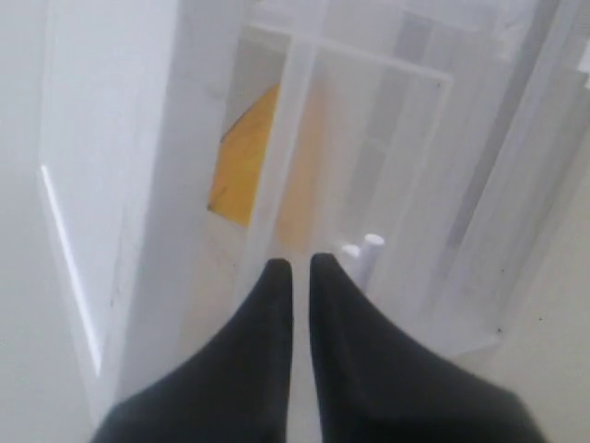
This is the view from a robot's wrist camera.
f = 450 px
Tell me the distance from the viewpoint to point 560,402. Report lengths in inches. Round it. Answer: It's roughly 11 inches from the lens.
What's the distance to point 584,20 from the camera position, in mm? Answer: 237 millimeters or so.
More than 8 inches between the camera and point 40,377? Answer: Yes
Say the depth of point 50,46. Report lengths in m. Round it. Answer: Point 50,46 sits about 0.31 meters away.
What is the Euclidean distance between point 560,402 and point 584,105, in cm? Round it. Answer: Somewhere around 17 centimeters.
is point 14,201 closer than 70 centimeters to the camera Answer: Yes
